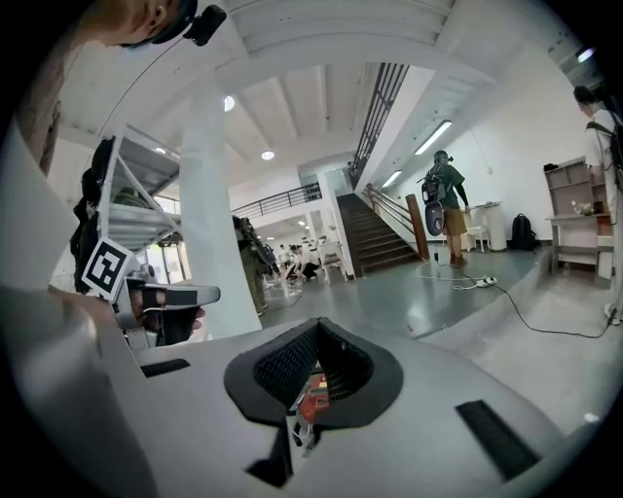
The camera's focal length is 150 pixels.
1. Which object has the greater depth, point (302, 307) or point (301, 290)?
point (301, 290)
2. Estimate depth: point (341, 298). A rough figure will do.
1.8 meters
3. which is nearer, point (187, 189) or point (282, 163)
point (187, 189)
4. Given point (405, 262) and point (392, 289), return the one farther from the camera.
point (405, 262)
